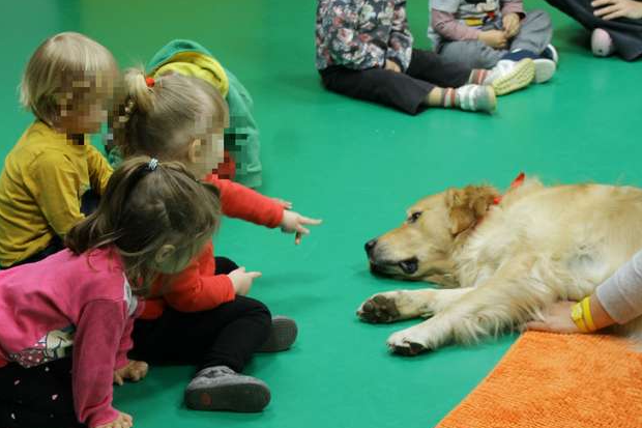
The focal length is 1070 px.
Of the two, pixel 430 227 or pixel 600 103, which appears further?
pixel 600 103

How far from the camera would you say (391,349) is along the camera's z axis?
10.3ft

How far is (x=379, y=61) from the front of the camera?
535cm

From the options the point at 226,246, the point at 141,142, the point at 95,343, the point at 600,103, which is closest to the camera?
the point at 95,343

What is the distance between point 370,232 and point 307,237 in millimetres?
233

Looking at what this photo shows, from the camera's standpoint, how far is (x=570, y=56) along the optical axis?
235 inches

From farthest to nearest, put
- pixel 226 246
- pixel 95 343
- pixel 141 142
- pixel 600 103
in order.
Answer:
pixel 600 103 > pixel 226 246 > pixel 141 142 > pixel 95 343

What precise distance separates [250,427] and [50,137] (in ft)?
3.57

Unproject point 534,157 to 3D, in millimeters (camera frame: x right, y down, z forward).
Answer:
(914, -244, 4541)

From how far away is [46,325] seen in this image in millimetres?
2681

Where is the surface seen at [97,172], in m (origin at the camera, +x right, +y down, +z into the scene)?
(-0.70, -0.13, 3.38)

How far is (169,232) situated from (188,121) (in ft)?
1.82

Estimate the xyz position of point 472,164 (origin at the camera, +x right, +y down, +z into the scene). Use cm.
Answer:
(64, -21, 450)

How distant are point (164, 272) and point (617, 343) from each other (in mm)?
1345

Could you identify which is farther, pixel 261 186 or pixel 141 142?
pixel 261 186

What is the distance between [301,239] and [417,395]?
3.51ft

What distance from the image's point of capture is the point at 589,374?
2.96 meters

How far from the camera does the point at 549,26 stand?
18.8 feet

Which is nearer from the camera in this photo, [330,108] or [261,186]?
[261,186]

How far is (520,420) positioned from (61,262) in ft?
4.09

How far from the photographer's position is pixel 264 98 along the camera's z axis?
5.35m

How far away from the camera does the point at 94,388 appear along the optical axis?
2706 millimetres

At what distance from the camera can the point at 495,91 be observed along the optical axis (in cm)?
535
